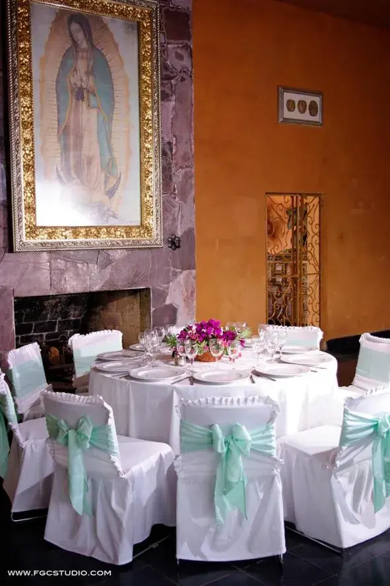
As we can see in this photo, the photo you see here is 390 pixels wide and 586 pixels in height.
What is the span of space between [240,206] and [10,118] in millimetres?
2691

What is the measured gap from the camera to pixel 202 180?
679 cm

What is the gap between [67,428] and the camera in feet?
10.5

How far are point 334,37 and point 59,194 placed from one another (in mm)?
4121

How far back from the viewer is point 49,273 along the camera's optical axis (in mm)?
5637

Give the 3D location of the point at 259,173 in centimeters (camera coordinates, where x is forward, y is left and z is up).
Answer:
(724, -70, 129)

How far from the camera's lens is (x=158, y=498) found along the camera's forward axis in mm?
3492

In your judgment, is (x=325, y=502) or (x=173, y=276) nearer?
(x=325, y=502)

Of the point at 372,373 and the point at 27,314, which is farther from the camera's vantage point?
the point at 27,314

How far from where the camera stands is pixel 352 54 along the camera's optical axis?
26.3 ft

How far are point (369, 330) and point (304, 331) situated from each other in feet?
12.9

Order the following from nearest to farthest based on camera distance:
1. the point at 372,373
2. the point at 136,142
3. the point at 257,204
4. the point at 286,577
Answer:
1. the point at 286,577
2. the point at 372,373
3. the point at 136,142
4. the point at 257,204

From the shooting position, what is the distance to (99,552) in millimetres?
3230

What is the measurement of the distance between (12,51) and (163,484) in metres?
3.64

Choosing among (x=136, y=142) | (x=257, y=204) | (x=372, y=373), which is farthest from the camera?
(x=257, y=204)

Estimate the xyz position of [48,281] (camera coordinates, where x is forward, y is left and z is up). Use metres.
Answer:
(5.63, 1.23, 0.09)

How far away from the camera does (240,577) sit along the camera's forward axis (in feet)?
10.2

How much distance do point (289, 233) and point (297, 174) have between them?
0.79 metres

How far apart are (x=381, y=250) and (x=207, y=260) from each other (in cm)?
284

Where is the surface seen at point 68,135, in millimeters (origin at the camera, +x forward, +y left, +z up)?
(5637, 1059, 1325)

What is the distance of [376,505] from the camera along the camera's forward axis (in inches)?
131

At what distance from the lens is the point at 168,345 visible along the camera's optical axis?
4348 mm

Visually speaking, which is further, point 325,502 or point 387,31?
point 387,31
